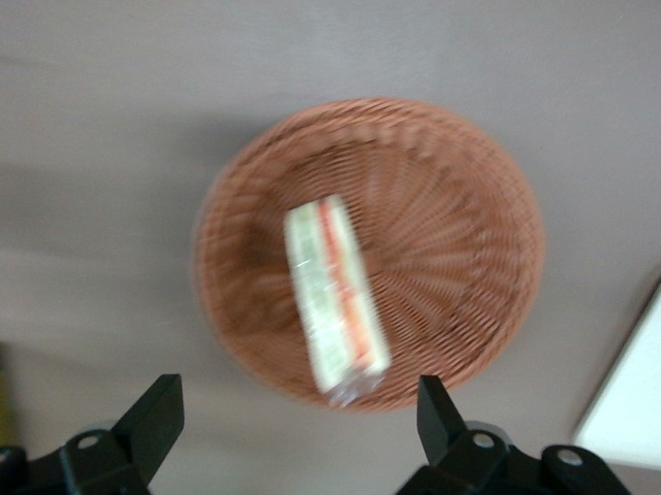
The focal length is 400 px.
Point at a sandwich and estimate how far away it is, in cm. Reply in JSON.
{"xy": [333, 294], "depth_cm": 30.4}
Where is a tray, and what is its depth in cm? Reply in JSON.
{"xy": [631, 401], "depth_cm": 46.7}
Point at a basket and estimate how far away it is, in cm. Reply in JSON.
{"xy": [455, 237], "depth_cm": 37.3}
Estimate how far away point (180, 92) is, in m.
0.34
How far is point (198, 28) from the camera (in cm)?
31.8
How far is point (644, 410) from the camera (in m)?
0.47
